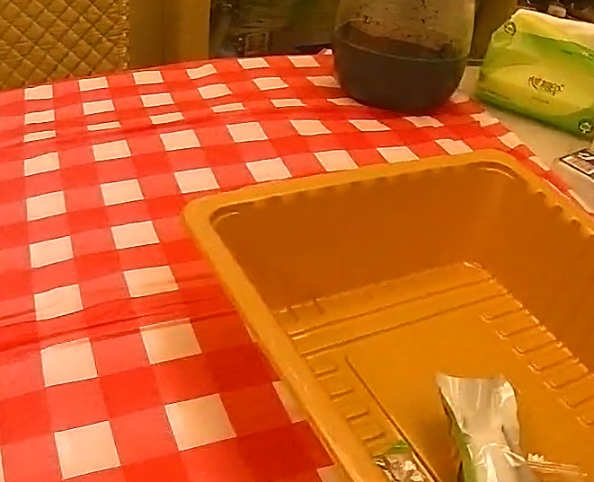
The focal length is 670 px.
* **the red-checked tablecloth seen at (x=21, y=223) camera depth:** 428 mm
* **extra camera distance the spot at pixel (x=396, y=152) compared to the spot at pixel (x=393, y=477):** 270 mm
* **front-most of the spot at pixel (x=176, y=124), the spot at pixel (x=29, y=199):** the spot at pixel (x=29, y=199)
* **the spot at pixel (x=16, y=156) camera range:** 494 mm
